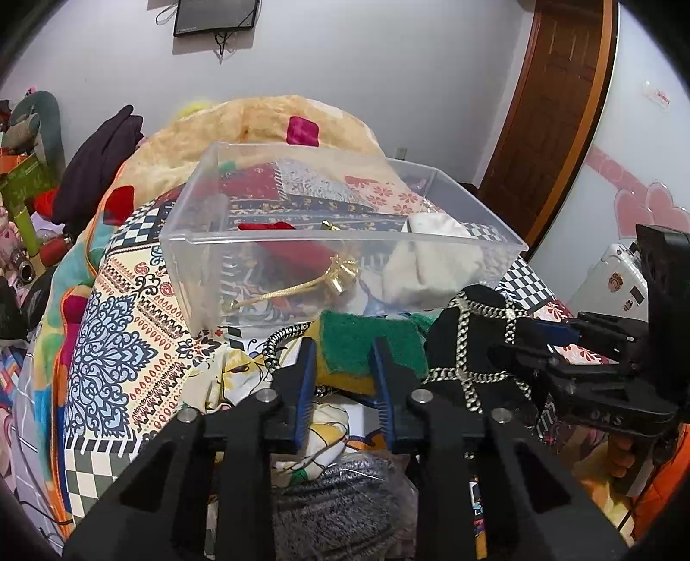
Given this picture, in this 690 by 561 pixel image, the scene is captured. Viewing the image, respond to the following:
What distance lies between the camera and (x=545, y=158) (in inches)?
52.99

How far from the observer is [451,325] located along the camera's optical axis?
0.153 meters

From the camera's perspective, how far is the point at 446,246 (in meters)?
0.155

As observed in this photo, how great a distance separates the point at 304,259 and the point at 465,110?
2.080 metres

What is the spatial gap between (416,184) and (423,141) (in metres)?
1.672

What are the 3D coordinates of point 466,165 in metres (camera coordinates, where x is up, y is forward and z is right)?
(0.959, 1.945, 1.025)

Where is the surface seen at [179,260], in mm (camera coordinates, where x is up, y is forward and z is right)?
(9, 107, -78)

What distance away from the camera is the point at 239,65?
0.928 meters

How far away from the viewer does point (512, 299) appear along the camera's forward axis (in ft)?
0.844

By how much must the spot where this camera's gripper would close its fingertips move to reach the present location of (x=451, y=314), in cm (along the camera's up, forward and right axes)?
(1.2, 2.6, 6.7)

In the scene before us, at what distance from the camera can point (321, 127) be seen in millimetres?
614

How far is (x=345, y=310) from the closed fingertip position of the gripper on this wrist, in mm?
51

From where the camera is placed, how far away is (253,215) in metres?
0.259

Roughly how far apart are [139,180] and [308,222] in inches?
17.43

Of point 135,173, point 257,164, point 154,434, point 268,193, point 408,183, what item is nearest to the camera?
point 154,434

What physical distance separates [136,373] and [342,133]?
707 millimetres

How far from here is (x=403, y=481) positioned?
99 mm

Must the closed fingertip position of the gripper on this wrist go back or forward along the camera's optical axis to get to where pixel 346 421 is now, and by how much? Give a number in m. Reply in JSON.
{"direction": "back", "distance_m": 0.024}

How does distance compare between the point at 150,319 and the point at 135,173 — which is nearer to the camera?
the point at 150,319

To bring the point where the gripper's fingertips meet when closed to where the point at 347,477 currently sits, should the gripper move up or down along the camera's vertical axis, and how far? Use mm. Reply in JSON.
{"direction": "down", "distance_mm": 49}

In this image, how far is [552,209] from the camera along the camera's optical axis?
3.072 ft

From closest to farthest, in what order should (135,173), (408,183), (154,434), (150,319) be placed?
(154,434) → (150,319) → (408,183) → (135,173)

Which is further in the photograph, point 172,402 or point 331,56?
point 331,56

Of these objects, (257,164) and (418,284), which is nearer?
(418,284)

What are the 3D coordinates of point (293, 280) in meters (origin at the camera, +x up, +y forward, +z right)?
(-0.001, 0.143, -0.029)

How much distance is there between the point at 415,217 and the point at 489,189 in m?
2.176

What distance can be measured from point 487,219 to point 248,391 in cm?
24.2
